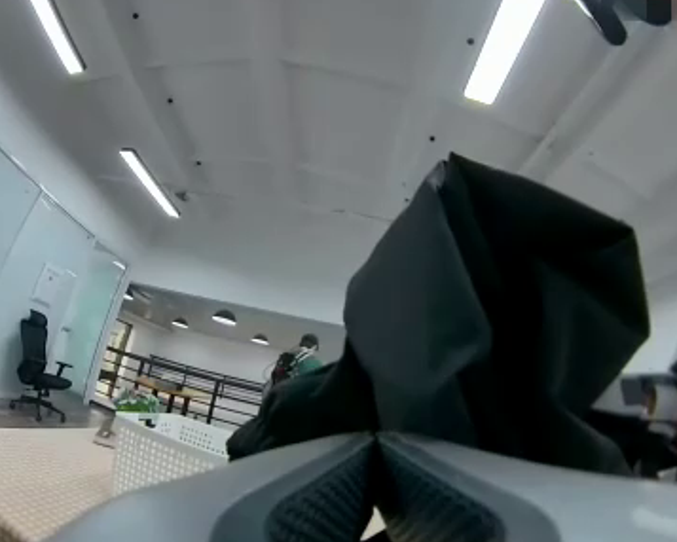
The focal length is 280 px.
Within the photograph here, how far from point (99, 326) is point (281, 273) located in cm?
297.4

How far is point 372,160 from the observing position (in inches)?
127.73

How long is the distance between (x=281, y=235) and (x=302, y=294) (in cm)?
107.5

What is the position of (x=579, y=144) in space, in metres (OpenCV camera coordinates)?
(2.022, -1.127, 1.874)

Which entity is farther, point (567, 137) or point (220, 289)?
point (220, 289)

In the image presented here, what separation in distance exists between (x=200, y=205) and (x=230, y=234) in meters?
0.67

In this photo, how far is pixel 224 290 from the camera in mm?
4269

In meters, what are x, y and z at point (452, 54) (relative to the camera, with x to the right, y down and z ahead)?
(0.878, -1.782, 1.922)

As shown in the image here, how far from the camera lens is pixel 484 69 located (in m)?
1.28

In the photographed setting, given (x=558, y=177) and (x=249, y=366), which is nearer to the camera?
(x=558, y=177)

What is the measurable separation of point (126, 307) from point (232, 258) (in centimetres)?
355.5

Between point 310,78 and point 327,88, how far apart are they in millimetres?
184

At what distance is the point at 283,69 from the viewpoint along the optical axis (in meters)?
2.41

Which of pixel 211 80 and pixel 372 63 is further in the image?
pixel 211 80

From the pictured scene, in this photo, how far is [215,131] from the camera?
324.4 cm

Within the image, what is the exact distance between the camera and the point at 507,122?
7.352 ft

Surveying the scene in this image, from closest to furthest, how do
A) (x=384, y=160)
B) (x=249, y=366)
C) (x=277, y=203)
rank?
(x=384, y=160)
(x=277, y=203)
(x=249, y=366)

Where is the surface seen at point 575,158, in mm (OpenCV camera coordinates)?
(2074, -1051, 1988)

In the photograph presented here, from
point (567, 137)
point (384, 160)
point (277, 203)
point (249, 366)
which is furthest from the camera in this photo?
point (249, 366)

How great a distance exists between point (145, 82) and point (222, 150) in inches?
49.21

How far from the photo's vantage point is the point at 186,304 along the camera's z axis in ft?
18.89

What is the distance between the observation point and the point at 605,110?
1.56 m

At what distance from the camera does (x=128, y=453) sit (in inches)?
18.91
